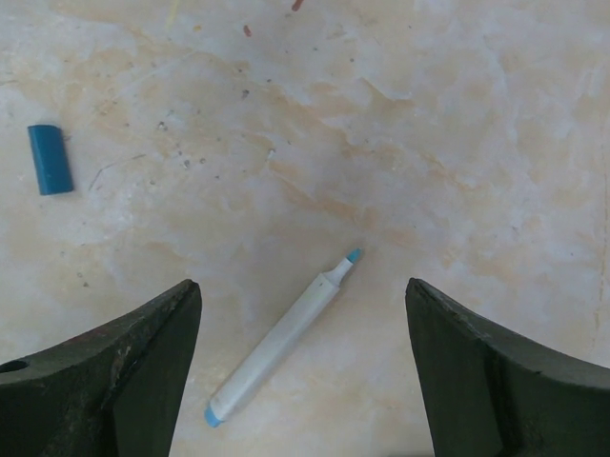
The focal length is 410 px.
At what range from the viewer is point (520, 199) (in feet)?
0.687

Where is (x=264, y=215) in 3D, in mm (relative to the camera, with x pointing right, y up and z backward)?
(-20, 6, -201)

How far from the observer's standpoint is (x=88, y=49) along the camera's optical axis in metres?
0.186

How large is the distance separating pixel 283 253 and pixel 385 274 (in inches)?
2.08

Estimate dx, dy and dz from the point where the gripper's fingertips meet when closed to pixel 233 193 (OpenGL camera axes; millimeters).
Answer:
(-33, 38, -50)

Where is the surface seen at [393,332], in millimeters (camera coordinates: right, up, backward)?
(46, -54, -213)

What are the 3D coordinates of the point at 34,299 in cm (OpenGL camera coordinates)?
(-12.9, -3.4, -19.8)

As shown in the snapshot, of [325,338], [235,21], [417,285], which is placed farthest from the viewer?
[325,338]

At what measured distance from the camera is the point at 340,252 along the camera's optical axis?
206 mm

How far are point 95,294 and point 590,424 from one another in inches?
7.95

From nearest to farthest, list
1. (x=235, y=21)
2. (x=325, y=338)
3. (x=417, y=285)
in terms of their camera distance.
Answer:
(x=417, y=285)
(x=235, y=21)
(x=325, y=338)

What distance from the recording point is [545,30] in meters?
0.200

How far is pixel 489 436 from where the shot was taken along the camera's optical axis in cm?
7.9

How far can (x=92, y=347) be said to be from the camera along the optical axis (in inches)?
3.33

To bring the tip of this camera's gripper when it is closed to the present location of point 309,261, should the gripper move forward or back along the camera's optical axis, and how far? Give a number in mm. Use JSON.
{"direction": "forward", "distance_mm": 56}

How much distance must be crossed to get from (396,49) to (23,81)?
172 mm

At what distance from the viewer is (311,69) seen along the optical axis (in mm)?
194

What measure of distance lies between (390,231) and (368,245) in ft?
0.042

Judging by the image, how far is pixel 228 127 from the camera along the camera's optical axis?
195mm

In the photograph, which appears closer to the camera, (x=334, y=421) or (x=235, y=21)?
(x=235, y=21)

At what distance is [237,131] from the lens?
19.5cm

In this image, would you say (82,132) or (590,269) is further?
(590,269)

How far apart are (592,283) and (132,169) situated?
0.802 ft

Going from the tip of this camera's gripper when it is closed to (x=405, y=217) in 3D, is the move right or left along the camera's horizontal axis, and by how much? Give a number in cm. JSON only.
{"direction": "right", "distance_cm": 5.1}

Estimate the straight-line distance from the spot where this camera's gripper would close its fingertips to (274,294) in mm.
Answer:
60

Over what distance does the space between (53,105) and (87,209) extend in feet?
0.161
